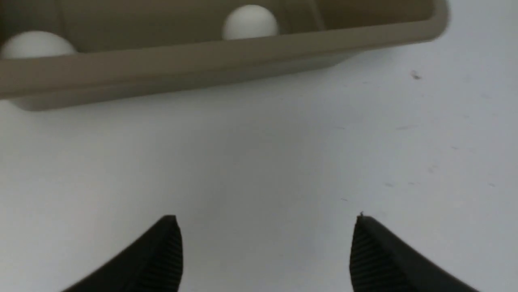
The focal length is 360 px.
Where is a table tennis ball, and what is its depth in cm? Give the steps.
Location: (251, 22)
Opposite edges: (224, 23), (275, 19)
Size in the image = √((275 − 224)² + (23 − 19)²) = 51 px
True size ≈ 3.4 cm
Depth = focal length × true size ÷ size in the image = 360 × 3.4 ÷ 51 = 24.0 cm
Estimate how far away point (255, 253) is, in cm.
23.4
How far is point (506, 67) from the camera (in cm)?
45.1
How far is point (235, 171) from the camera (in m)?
0.243
